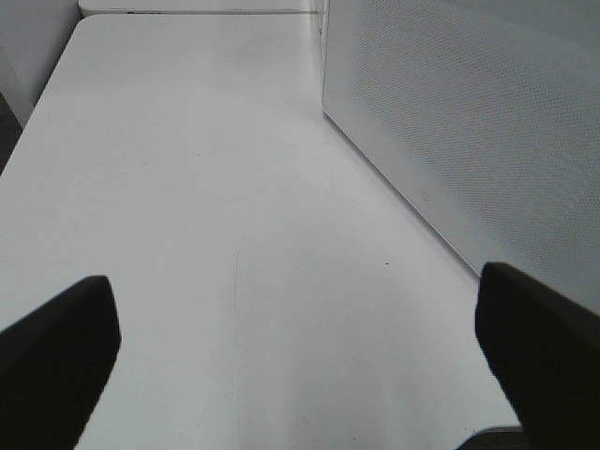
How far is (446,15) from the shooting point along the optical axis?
0.326m

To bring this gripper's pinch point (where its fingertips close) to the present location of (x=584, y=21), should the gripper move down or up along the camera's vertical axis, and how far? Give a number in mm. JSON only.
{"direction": "up", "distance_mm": 128}

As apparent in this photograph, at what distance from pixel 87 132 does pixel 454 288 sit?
0.427m

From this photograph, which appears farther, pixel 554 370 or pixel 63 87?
pixel 63 87

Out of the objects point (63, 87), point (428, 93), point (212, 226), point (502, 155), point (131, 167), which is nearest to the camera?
point (502, 155)

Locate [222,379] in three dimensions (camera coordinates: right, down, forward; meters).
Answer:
(-0.058, 0.135, 0.359)

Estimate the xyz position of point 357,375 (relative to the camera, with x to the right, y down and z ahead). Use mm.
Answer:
(46, 134, 363)

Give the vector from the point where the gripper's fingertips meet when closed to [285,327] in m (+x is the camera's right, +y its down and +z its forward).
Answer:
(-0.011, 0.071, 0.266)

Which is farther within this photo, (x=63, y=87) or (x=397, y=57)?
(x=63, y=87)

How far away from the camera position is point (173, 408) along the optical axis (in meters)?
0.346

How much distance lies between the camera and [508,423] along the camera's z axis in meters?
0.344

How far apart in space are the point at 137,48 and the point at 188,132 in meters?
0.193

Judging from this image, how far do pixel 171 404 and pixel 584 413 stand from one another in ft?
1.061

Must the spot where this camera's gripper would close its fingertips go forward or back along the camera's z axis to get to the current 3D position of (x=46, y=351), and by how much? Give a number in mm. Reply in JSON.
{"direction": "back", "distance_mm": 29}

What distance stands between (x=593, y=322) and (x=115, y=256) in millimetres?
408

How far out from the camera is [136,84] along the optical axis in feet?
1.935

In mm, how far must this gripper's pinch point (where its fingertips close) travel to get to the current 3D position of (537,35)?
244

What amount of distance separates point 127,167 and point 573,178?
1.354 feet

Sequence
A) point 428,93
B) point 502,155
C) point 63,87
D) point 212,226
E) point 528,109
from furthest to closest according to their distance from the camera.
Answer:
1. point 63,87
2. point 212,226
3. point 428,93
4. point 502,155
5. point 528,109

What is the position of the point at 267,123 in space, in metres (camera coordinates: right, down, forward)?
(-0.036, -0.096, 0.548)

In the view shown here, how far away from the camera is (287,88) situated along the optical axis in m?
0.590

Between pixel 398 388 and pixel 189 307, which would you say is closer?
pixel 398 388

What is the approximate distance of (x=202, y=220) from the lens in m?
0.456

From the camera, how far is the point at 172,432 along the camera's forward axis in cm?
33.5

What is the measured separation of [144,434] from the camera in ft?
1.098

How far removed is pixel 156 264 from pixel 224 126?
0.640ft

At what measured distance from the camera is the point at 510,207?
342 millimetres
